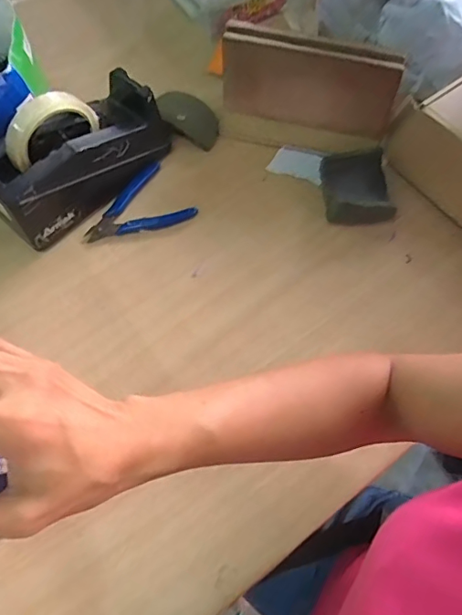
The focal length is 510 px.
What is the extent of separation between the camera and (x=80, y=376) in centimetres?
53.2

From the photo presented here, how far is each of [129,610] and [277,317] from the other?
12.12 inches

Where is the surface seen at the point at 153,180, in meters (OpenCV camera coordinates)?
(-0.095, -0.157, 0.630)

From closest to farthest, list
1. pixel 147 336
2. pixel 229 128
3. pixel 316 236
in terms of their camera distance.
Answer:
1. pixel 147 336
2. pixel 316 236
3. pixel 229 128

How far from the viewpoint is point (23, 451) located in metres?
0.241

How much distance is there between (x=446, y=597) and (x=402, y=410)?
0.141m

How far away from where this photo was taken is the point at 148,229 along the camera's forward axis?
0.598m

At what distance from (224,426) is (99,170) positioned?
361 millimetres

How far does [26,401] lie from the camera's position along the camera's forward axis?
24.7cm

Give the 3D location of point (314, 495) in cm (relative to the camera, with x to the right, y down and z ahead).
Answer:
(7.7, 17.3, 47.4)

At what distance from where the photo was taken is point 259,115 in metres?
0.685

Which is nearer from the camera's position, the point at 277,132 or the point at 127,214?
the point at 127,214

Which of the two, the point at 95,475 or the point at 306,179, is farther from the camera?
the point at 306,179

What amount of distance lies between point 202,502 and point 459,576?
26.3 cm

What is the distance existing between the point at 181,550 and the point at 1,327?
297 millimetres

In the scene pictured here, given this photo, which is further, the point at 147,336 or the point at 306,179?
the point at 306,179

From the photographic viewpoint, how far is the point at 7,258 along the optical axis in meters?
0.589

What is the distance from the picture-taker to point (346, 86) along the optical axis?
0.618 metres

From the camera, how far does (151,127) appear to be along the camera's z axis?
60.8cm

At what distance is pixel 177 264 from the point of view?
58.4 centimetres

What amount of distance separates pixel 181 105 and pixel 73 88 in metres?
0.288

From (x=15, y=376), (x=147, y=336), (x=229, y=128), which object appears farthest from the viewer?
(x=229, y=128)

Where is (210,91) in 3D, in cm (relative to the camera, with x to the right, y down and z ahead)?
(-2.8, -30.0, 70.8)
